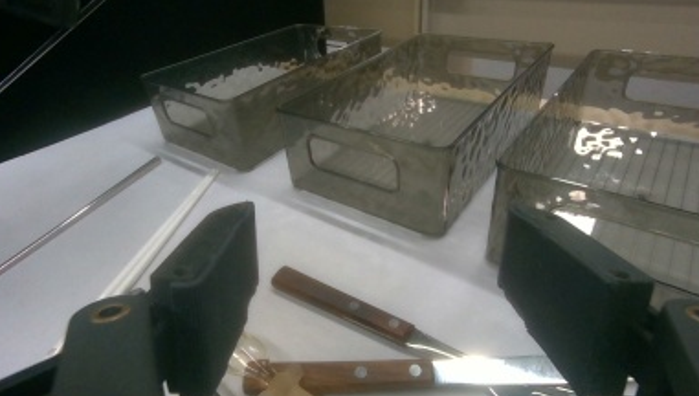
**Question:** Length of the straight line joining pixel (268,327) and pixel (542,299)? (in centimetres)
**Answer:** Roughly 19.0 centimetres.

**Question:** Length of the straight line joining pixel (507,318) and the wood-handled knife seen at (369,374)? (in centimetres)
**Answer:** Roughly 9.2 centimetres.

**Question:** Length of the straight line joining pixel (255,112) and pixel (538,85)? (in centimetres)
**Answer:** Roughly 28.3 centimetres.

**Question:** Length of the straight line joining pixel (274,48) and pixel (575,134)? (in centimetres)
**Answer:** Roughly 40.0 centimetres.

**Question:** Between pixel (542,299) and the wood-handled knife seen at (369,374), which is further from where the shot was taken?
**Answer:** The wood-handled knife seen at (369,374).

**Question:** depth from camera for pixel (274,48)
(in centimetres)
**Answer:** Roughly 56.7 centimetres.

